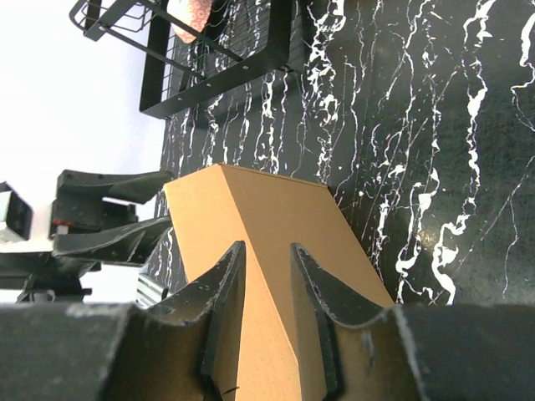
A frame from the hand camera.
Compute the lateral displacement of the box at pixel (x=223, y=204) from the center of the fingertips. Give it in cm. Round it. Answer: left: 4
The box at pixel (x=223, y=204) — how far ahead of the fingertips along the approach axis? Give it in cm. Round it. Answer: 11
